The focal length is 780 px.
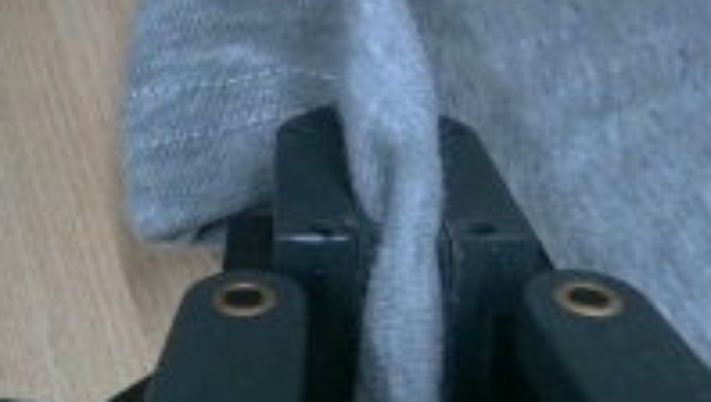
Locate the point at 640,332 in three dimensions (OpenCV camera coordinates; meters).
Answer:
(0.024, 0.011, 0.069)

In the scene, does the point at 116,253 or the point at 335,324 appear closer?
the point at 335,324

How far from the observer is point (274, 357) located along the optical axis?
6.5 cm

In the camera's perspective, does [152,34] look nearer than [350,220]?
No

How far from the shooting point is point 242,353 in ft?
0.21

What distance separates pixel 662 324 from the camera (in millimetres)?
70

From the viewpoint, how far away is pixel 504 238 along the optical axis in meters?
0.08

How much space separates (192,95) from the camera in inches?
4.15

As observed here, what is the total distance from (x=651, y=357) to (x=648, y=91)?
0.178ft

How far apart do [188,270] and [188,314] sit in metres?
0.03

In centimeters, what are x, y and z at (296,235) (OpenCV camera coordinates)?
(-0.6, 0.3, 7.9)

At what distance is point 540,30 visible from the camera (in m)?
0.12

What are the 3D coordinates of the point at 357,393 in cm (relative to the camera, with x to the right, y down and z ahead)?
(0.0, 2.0, 8.4)

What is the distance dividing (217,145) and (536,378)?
52 millimetres

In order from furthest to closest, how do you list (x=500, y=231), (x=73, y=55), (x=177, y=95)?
(x=73, y=55)
(x=177, y=95)
(x=500, y=231)

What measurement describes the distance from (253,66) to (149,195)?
0.078 ft

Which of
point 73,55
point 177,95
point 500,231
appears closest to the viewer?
point 500,231

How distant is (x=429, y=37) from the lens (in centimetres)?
11.5

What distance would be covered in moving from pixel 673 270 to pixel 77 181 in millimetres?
85

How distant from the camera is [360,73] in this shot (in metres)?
0.10

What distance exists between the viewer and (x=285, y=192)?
0.283 feet

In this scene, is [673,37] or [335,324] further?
[673,37]

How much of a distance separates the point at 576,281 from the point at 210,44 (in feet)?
0.20
